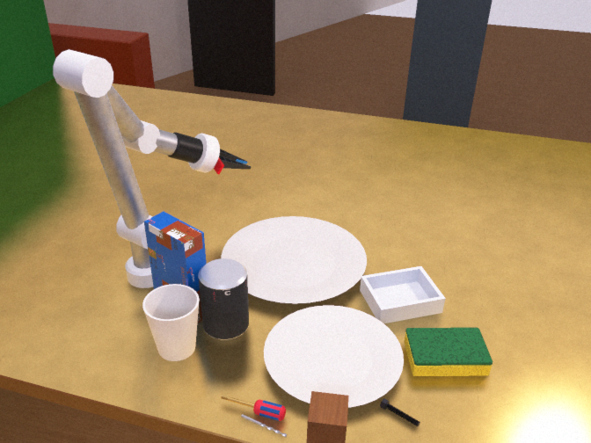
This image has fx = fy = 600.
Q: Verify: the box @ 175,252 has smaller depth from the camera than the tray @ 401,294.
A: Yes
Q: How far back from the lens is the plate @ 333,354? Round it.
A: 36in
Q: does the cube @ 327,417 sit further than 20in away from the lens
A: Yes
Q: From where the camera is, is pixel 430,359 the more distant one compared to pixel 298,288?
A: No
